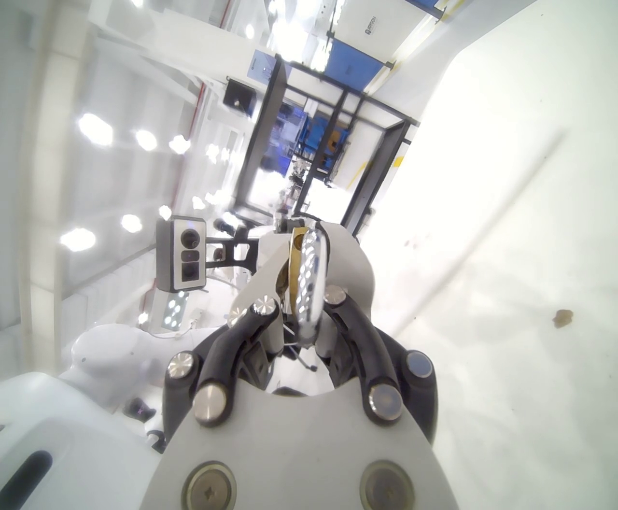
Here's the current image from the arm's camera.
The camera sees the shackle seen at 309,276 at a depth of eighty-six millimetres.
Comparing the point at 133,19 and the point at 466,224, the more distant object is the point at 133,19.
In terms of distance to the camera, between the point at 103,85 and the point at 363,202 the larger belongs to the point at 103,85.
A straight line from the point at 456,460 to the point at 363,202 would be one thousand three hundred seven millimetres long.
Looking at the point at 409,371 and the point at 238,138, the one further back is the point at 238,138.
